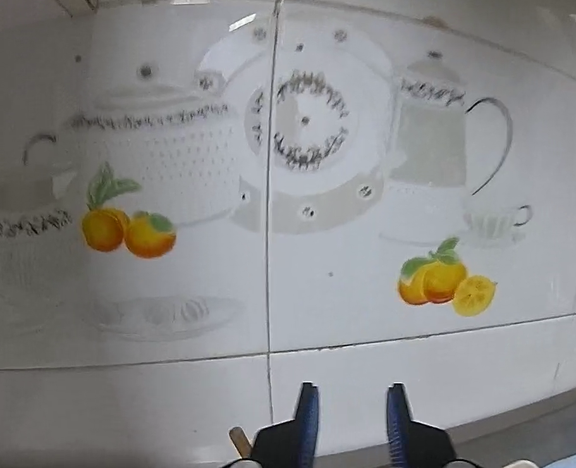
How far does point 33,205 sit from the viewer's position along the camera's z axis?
0.224 meters

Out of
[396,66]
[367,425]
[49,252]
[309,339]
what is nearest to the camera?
[49,252]

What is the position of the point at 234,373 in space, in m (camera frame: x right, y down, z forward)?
(-0.042, 0.101, 0.274)

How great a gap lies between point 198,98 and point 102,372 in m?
0.200

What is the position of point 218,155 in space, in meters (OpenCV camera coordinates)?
(-0.045, -0.051, 0.244)

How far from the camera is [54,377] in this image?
245 millimetres

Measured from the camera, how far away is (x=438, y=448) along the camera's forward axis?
0.262 ft

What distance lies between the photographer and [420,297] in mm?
292

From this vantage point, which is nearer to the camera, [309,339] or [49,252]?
[49,252]

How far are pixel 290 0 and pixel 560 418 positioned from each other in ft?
1.652

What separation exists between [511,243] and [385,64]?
18.7cm

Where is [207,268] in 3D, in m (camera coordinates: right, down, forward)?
(-0.054, 0.022, 0.256)

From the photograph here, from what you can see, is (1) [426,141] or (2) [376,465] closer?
(1) [426,141]

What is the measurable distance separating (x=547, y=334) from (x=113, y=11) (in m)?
0.481

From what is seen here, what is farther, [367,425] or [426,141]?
[367,425]

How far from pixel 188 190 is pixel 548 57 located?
32.6 cm

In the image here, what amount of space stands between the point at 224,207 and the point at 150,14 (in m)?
0.143

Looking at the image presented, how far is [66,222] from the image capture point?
0.231 meters

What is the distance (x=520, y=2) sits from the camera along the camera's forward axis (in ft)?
0.850

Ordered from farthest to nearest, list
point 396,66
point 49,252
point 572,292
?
point 572,292
point 396,66
point 49,252

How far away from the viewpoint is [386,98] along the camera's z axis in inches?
10.13

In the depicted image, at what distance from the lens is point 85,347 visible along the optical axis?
0.811ft

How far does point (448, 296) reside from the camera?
0.297 metres
